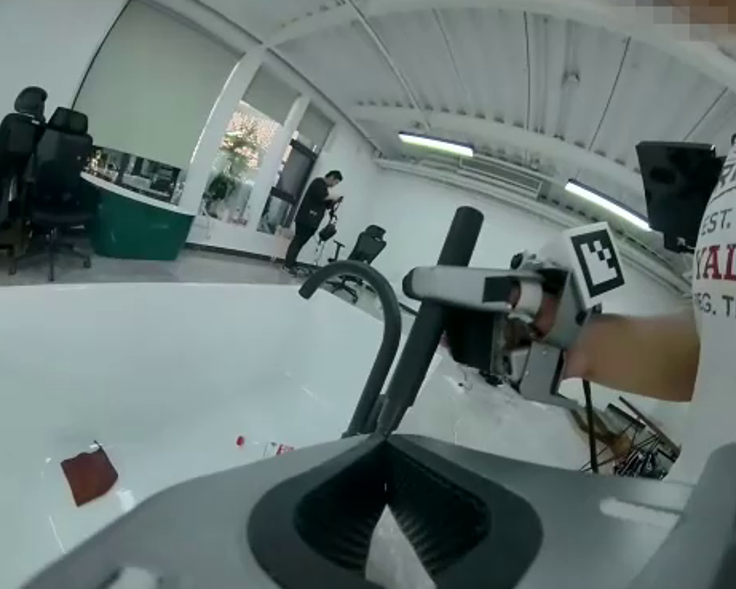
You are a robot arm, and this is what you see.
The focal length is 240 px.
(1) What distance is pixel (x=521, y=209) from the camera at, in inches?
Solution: 136.0 inches.
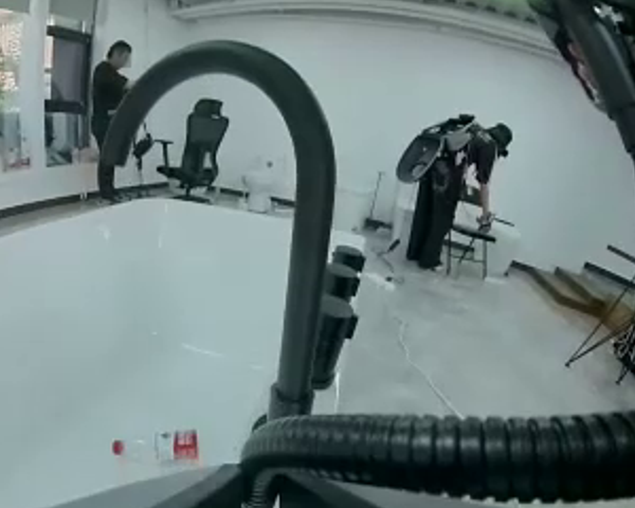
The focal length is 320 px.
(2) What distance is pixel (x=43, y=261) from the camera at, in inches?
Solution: 23.0 inches.
